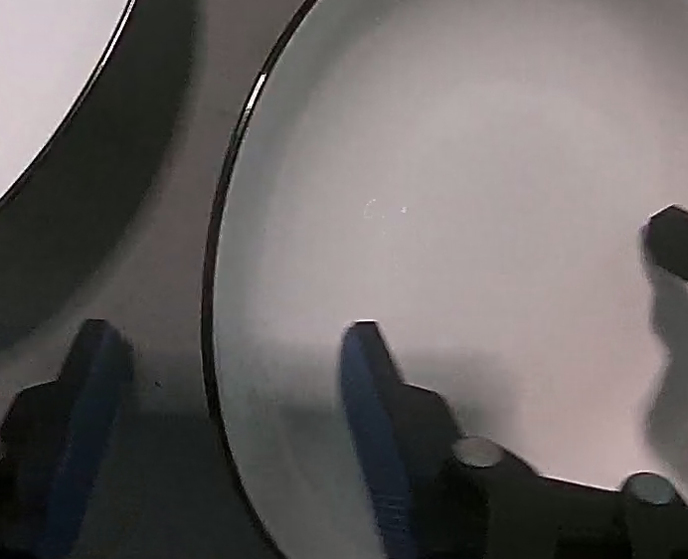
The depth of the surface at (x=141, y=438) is 12.6 cm.
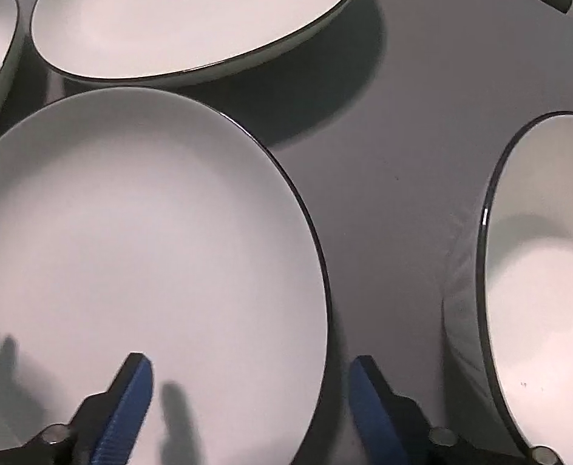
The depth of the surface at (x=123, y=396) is 7.8 cm.
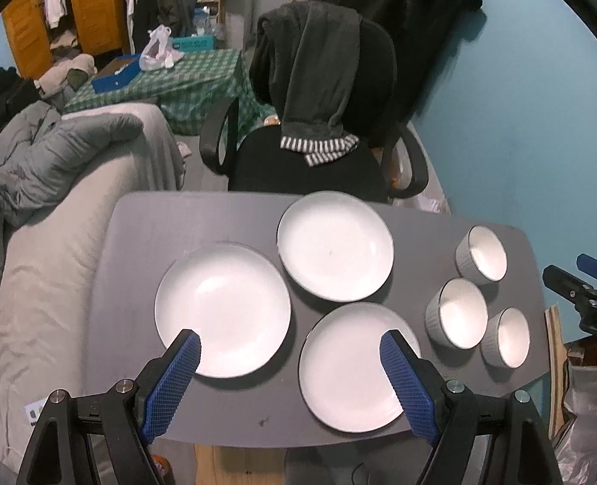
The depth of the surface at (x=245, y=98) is 118.4 cm.
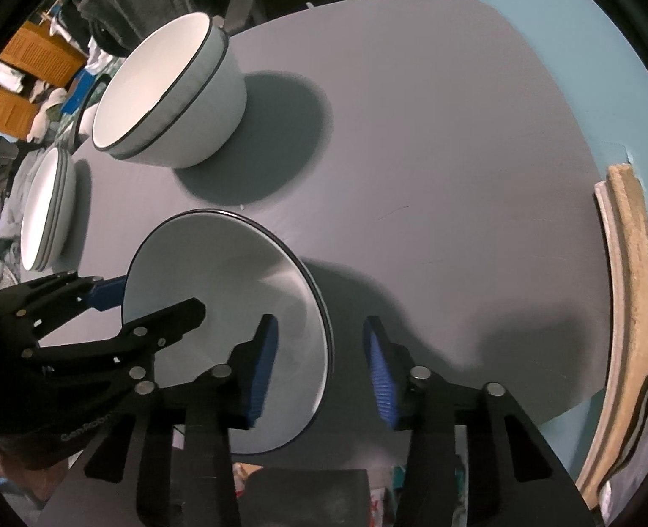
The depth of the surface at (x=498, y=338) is 12.4 cm.
